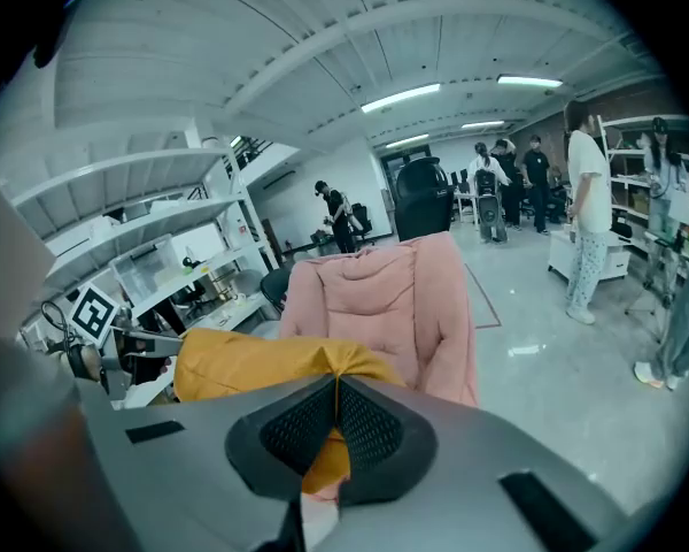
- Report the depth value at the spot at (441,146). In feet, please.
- 13.3 ft
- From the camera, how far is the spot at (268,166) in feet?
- 11.7 ft
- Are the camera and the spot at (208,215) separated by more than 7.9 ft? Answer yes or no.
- no
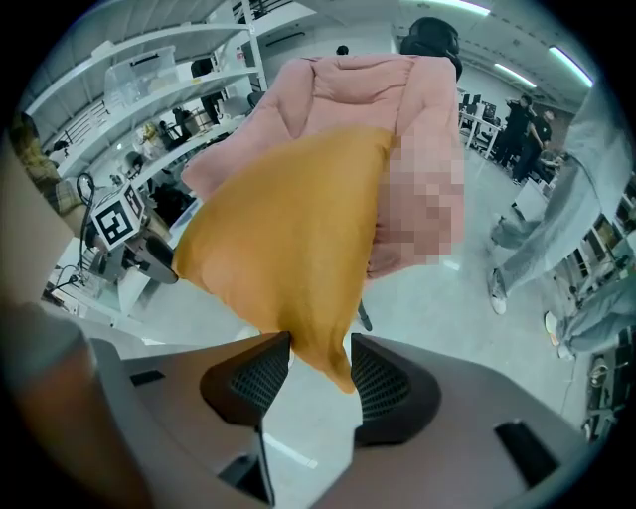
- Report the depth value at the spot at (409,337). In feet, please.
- 1.9 ft
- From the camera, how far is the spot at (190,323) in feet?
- 2.1 ft
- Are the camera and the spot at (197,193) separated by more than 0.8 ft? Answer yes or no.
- yes
